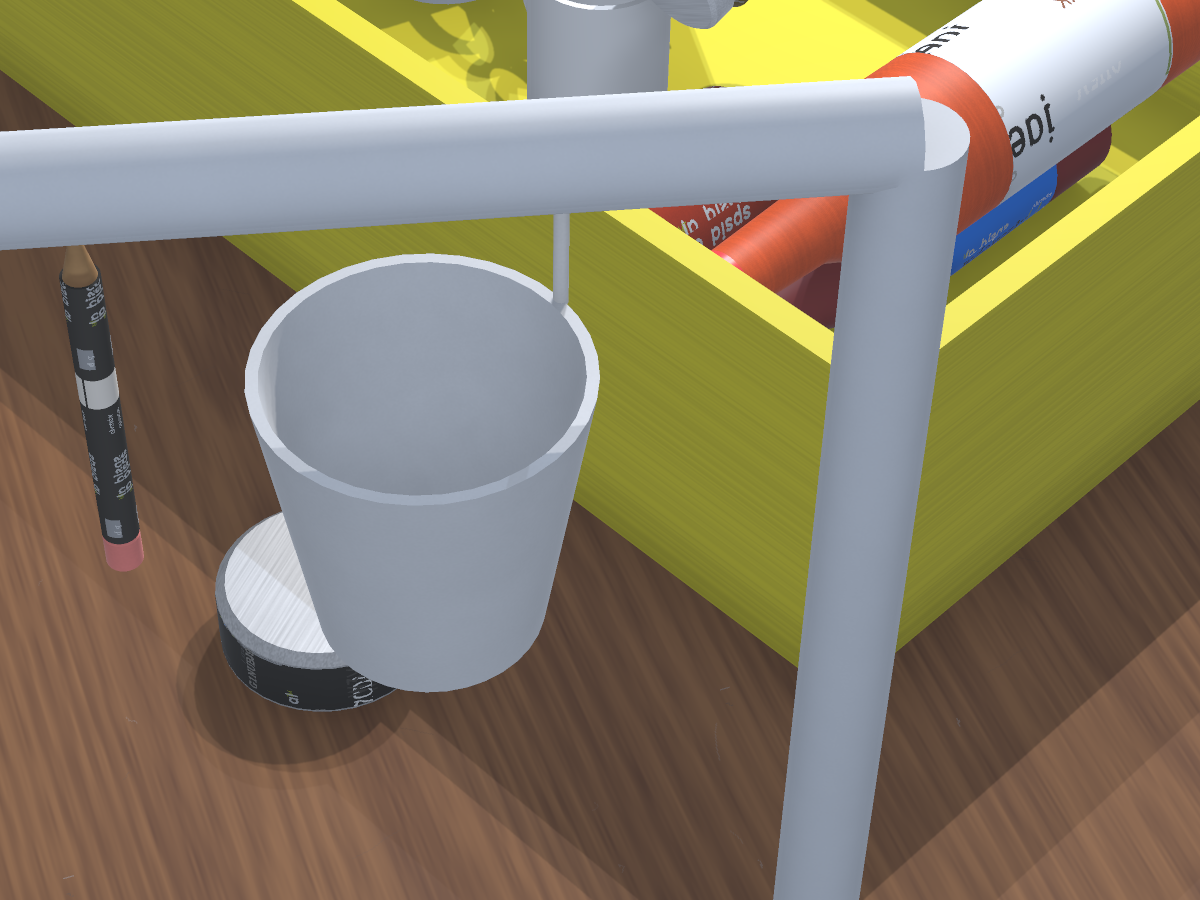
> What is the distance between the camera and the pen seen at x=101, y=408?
66.4 cm.
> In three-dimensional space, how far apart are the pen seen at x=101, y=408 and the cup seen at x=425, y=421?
8.2 cm.
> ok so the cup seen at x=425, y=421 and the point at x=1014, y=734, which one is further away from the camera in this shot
The point at x=1014, y=734.
